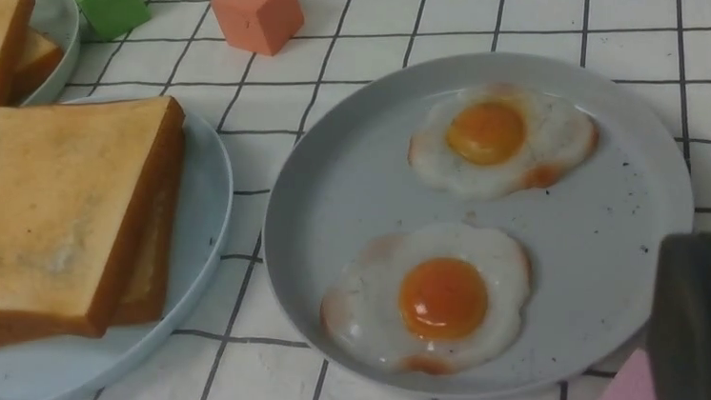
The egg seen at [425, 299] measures 8.5 centimetres across.
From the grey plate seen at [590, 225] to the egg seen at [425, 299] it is 7.9 centimetres.
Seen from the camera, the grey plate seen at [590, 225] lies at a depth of 37.3 centimetres.
